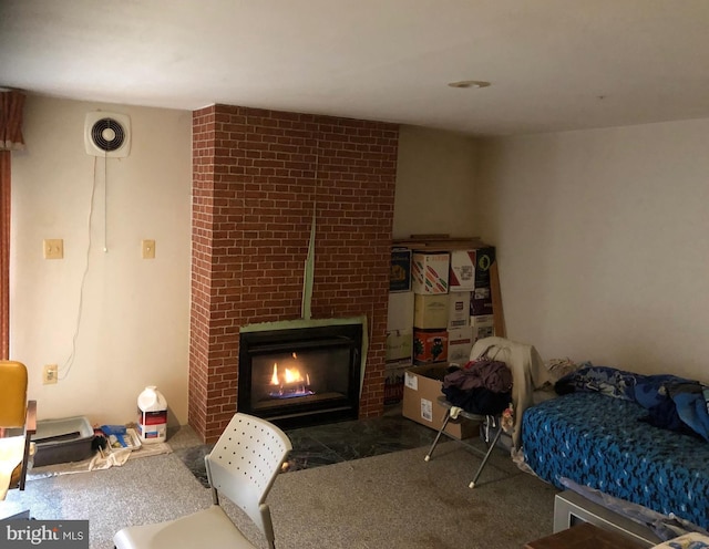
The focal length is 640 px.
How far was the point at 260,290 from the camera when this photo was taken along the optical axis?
14.0 ft

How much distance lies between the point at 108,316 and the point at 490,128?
3.01 meters

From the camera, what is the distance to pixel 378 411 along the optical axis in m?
4.90

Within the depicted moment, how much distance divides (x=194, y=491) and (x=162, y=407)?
0.80 metres

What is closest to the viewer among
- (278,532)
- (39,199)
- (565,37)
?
(565,37)

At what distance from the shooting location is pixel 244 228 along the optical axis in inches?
164

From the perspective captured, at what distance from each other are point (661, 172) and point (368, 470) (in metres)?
2.67

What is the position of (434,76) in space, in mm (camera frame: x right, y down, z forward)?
(352, -867, 2805)

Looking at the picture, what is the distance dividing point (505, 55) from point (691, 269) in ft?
7.74

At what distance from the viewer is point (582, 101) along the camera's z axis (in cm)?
334

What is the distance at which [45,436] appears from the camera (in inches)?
154

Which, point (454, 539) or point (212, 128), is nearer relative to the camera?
point (454, 539)

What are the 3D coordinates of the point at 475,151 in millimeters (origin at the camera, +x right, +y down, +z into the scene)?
(1055, -1074, 5566)

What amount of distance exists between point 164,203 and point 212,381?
1.24 meters

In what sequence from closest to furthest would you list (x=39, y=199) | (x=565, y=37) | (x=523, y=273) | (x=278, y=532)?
1. (x=565, y=37)
2. (x=278, y=532)
3. (x=39, y=199)
4. (x=523, y=273)

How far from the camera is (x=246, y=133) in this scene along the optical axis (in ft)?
13.4

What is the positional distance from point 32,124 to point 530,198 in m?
3.59

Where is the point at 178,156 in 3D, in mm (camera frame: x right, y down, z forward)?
(-1184, -796, 4316)

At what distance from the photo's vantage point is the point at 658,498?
3.07 metres

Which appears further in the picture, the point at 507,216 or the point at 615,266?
the point at 507,216

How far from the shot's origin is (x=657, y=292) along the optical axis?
165 inches

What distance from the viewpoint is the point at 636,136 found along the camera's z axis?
426cm

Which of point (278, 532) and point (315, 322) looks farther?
point (315, 322)
